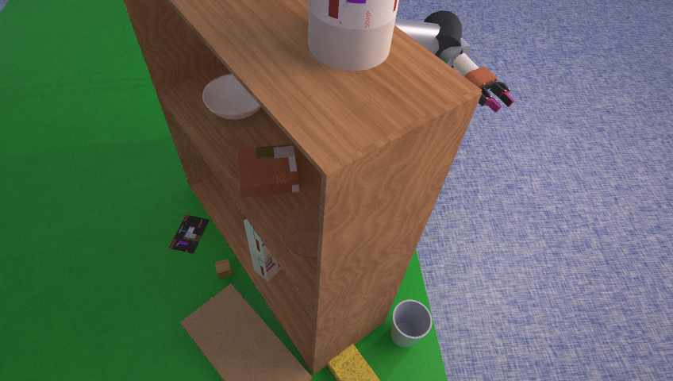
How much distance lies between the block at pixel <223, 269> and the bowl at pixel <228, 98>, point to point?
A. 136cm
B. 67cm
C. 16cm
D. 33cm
D.
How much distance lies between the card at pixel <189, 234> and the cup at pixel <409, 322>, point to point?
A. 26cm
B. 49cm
B.
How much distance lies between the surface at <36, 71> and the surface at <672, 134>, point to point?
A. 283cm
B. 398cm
A.
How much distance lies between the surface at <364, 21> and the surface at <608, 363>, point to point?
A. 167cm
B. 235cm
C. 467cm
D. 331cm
A.
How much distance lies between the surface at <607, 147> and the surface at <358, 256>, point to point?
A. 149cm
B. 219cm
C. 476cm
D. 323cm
B.
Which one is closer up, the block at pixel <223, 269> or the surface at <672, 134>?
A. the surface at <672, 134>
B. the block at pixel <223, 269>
B.
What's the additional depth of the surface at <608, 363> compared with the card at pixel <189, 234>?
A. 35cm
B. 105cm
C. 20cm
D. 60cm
D.
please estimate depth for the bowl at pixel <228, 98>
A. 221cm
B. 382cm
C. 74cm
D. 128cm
C.
